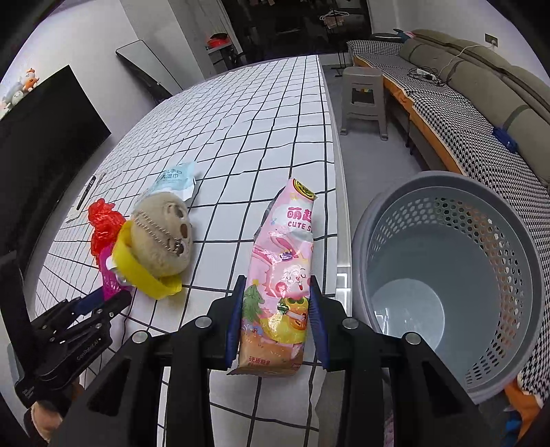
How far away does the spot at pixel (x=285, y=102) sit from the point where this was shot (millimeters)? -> about 340 millimeters
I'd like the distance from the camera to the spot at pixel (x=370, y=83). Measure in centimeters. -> about 103.5 centimeters
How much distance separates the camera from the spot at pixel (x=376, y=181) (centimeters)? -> about 111.2 centimeters
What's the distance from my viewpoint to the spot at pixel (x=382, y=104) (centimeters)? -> about 112.9 centimeters
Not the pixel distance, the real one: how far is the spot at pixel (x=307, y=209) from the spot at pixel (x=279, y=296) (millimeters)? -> about 54 millimeters
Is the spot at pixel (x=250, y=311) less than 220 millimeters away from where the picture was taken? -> yes
